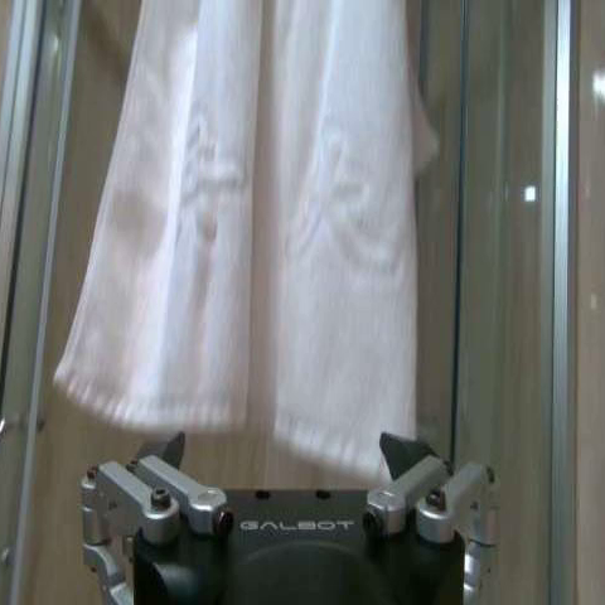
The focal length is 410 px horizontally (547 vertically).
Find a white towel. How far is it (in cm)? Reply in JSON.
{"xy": [246, 227], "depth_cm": 34.1}
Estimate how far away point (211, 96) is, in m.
0.361
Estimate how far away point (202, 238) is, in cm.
35.2
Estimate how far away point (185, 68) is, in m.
0.391
